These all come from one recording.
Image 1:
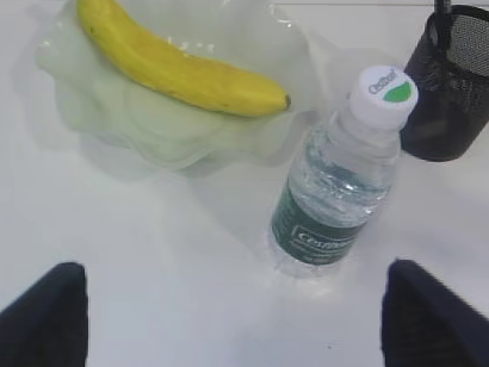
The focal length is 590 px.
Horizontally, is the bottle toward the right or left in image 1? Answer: right
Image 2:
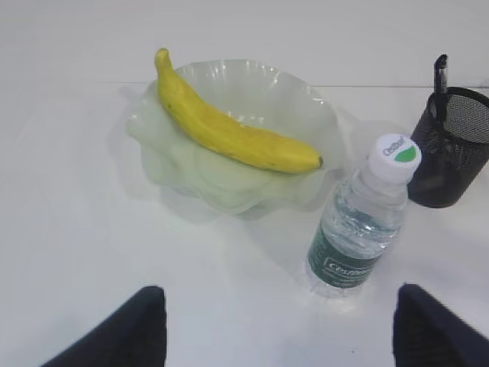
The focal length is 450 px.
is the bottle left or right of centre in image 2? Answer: right
